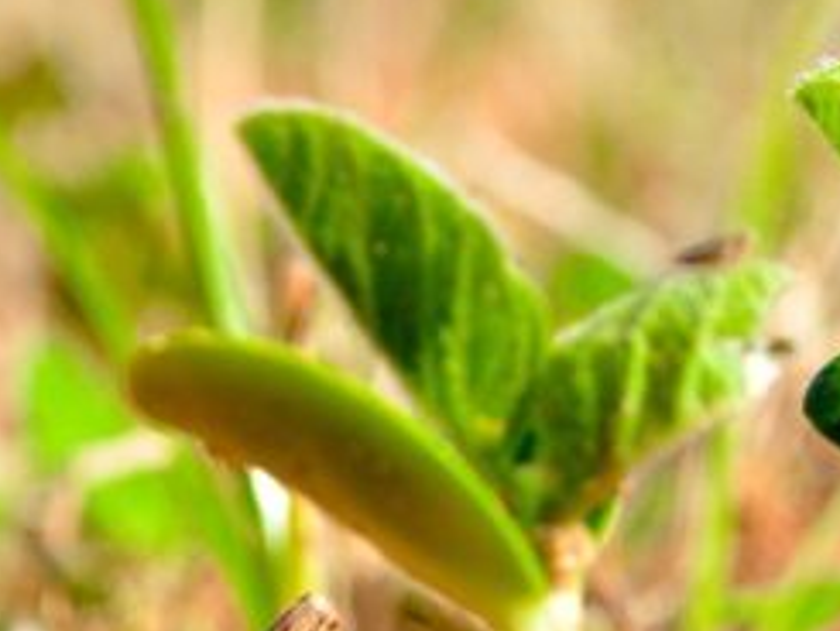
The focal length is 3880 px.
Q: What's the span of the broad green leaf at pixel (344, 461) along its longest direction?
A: Approx. 0.021 m.
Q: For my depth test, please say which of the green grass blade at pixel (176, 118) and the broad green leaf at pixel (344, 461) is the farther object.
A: The green grass blade.
